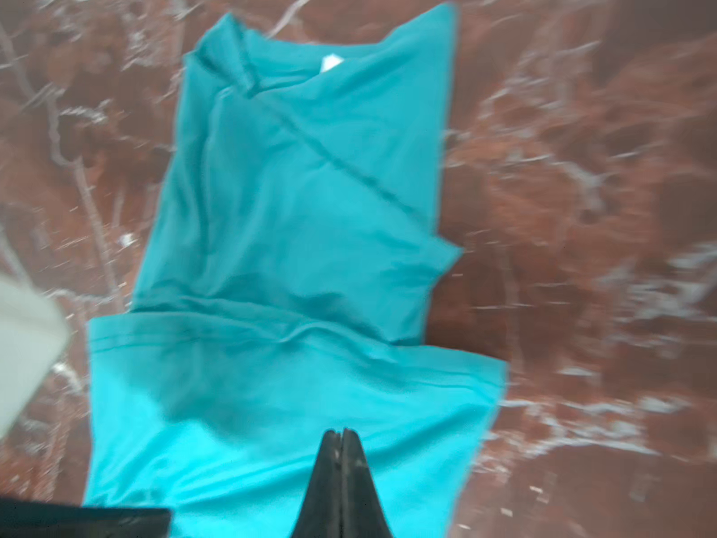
The small white label near 331,62 and the spot at pixel 66,44 are 26.1 centimetres apart.
From the camera's viewpoint, the farther of the small white label near 331,62 and the spot at pixel 66,44 is the spot at pixel 66,44.
Comparing how far the spot at pixel 316,129 and the spot at pixel 35,215 are from the camera, the farther is the spot at pixel 35,215.
Relative to the camera, the spot at pixel 344,66 sits at a depth of 19.4 centimetres.
Seen from the camera, the spot at pixel 348,314 lies at a depth of 17.8 centimetres.
